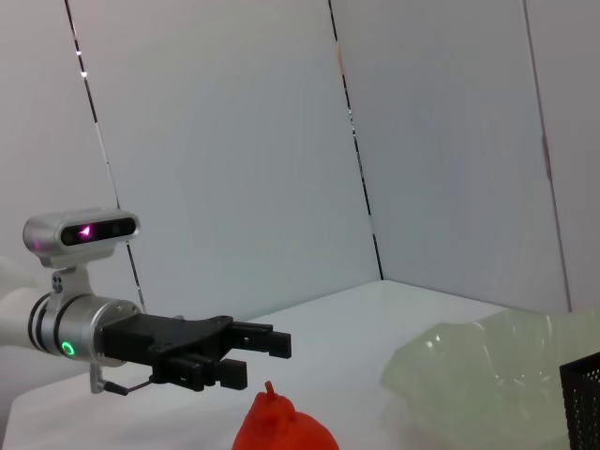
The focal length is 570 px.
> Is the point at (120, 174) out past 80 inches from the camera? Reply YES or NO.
NO
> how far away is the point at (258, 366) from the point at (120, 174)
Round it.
14 inches
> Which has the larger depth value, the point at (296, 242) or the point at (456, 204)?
The point at (296, 242)
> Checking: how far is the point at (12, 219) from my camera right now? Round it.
31 inches
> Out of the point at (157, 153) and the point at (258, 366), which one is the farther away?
The point at (157, 153)
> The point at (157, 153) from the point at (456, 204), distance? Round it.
17 inches
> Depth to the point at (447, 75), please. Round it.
28 inches
